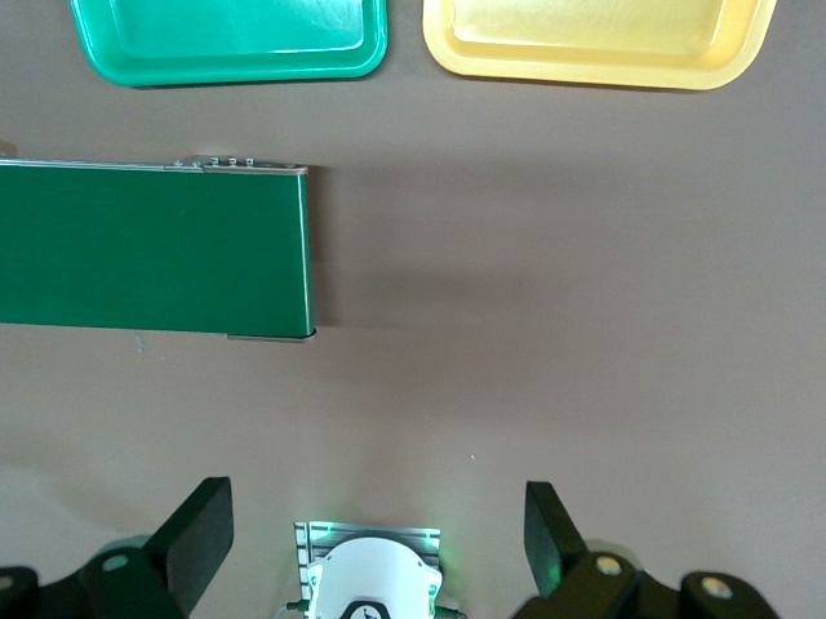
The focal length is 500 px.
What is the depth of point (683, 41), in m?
0.41
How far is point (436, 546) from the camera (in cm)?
68.6
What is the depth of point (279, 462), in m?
0.63
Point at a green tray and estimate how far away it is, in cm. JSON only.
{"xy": [138, 41], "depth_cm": 42.7}
